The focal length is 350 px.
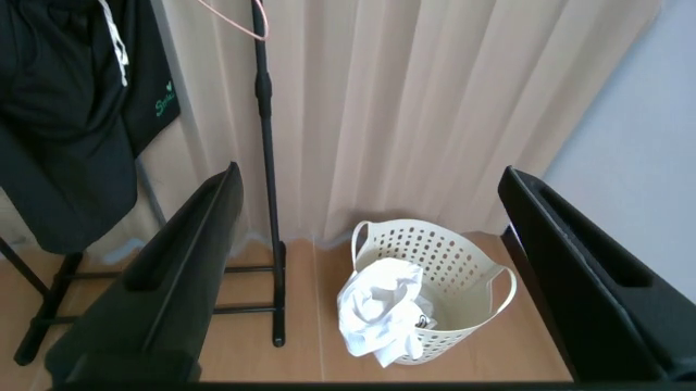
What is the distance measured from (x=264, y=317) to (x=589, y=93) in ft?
4.112

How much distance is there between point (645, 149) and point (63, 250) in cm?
141.3

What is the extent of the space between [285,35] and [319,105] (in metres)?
0.229

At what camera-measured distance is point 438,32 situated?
0.859 metres

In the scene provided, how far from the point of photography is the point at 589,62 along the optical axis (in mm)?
968

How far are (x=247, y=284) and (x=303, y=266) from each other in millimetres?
220

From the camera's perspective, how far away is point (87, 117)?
0.650 meters

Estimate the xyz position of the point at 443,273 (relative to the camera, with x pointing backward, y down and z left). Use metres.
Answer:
(-1.221, 0.270, -0.347)

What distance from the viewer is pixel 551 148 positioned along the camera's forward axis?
120.0cm

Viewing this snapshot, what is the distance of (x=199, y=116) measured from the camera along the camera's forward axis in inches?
38.46

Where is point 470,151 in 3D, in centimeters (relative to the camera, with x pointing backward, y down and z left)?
(-118.3, -15.1, -42.8)

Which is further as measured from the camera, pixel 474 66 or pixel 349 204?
pixel 349 204

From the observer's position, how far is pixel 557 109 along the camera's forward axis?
1.089 metres

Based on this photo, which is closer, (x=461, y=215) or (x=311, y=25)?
(x=311, y=25)

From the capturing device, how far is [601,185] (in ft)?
3.595

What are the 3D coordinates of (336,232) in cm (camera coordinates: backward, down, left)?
(-143.8, 15.1, 2.9)

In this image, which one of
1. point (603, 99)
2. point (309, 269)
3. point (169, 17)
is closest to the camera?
point (169, 17)

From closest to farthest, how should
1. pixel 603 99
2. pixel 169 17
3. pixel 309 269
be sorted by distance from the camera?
pixel 169 17 → pixel 603 99 → pixel 309 269

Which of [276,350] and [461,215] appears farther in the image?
[461,215]

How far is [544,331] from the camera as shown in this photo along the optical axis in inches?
51.78

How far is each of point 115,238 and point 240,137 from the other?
639 mm

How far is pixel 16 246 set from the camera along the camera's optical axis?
1.240 meters

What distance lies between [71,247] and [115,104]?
290 mm
